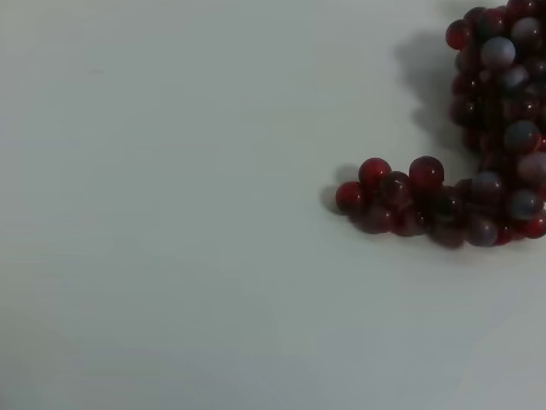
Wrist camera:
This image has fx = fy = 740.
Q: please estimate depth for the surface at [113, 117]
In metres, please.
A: About 0.439 m
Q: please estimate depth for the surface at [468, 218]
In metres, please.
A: About 0.398 m
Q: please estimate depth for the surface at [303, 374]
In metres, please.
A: About 0.370 m
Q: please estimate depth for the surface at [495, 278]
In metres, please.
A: About 0.407 m
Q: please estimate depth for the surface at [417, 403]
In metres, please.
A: About 0.368 m
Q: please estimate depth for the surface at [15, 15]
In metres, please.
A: About 0.473 m
